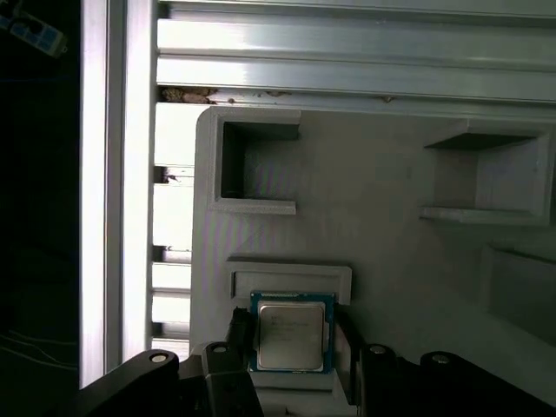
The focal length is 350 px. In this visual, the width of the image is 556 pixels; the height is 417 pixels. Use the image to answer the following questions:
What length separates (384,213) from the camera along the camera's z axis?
16.5 cm

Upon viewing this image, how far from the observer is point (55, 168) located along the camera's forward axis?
39.51 inches

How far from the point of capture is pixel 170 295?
0.177m

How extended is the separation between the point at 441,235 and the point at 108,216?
16.6 cm

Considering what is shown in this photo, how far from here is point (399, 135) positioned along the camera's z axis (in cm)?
16.2

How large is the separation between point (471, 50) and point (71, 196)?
3.606 feet

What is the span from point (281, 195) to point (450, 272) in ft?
0.296

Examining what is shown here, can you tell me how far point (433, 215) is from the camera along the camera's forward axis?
0.150 m

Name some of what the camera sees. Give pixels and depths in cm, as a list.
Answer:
- grey holder (391, 261): 16.6 cm
- cpu (291, 335): 15.3 cm

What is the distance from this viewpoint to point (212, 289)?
16.8 centimetres

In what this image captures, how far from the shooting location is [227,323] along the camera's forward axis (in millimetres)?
168

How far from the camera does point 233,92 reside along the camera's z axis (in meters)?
0.173

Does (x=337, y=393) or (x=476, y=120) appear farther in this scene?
(x=337, y=393)

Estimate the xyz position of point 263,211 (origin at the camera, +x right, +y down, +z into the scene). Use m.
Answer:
(-0.005, -0.001, 0.129)

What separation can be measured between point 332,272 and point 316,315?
0.067ft

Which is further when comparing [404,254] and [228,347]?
[404,254]

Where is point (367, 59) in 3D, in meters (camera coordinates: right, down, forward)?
(0.045, -0.077, 0.168)

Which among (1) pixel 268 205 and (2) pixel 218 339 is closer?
(1) pixel 268 205
